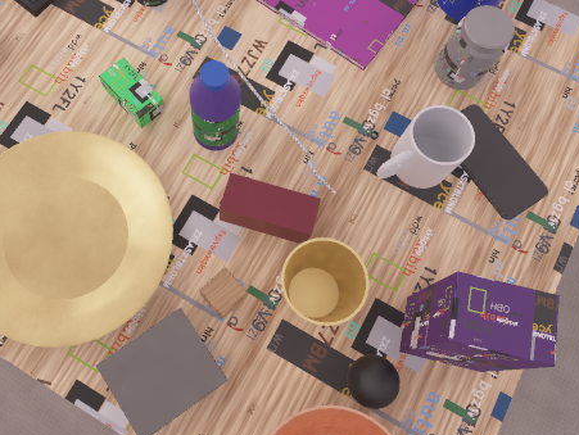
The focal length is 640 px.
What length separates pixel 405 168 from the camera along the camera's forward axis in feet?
2.527

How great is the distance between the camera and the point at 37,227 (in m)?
0.733

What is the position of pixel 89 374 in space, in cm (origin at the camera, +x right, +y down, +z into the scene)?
(-22.2, 17.3, 70.3)

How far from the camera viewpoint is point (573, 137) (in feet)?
2.748

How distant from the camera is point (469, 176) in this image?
2.649 feet

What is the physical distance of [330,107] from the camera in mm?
816

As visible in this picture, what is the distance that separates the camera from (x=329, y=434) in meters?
0.704

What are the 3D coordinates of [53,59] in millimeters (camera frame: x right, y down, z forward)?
(-307, -205, 794)

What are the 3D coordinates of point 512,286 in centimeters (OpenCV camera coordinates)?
(19.8, 6.1, 60.4)

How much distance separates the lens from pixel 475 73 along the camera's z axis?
79.1 cm

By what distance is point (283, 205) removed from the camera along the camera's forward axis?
720 millimetres

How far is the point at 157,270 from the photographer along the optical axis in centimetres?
72.0
